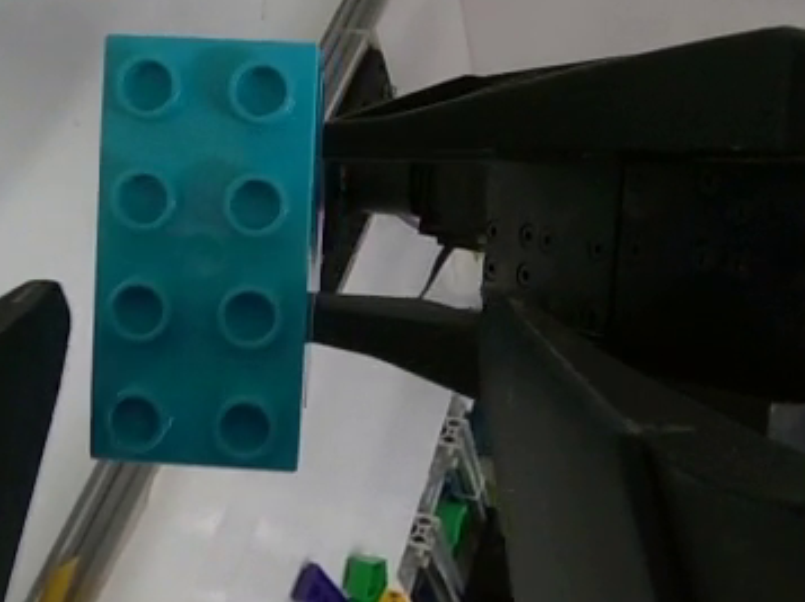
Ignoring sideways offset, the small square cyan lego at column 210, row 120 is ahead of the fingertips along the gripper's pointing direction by 0.8 cm.
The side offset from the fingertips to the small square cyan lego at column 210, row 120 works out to 0.6 cm to the left.
